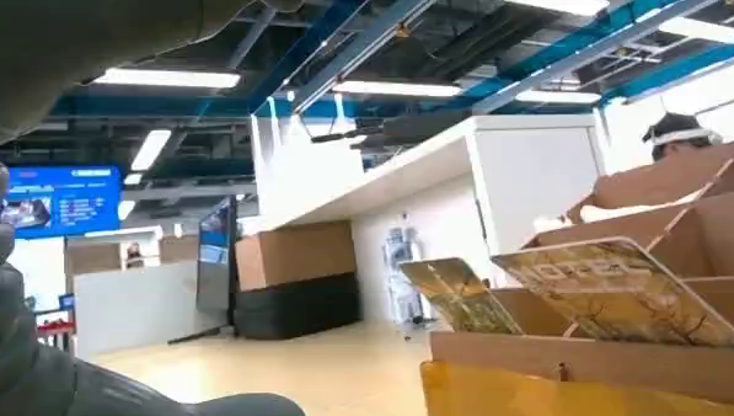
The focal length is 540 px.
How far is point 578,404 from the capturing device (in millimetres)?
190

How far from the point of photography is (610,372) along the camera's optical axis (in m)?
0.177

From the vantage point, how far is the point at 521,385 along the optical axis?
21.7cm

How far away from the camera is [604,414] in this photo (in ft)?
0.590

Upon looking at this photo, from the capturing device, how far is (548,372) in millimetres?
203

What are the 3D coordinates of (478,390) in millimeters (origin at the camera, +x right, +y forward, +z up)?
(50, 242, -81)

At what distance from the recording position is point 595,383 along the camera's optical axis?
0.183 meters

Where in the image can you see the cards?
(621,291)

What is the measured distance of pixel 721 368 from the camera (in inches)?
5.66

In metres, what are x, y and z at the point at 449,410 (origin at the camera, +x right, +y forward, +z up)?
(0.040, 0.264, -0.098)

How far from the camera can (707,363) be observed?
14.7cm
